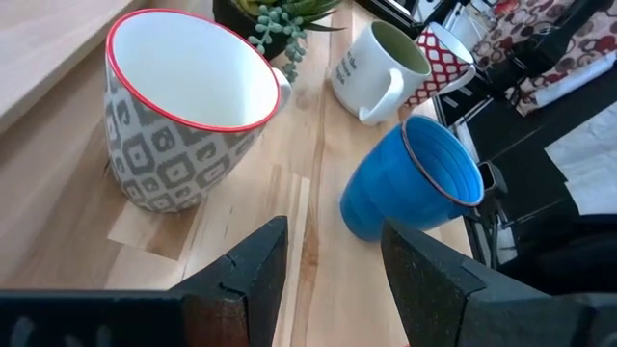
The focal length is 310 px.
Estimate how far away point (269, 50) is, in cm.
33.3
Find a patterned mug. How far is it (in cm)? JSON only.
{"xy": [183, 121], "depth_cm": 13.2}
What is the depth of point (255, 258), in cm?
7.3
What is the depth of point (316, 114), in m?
0.368
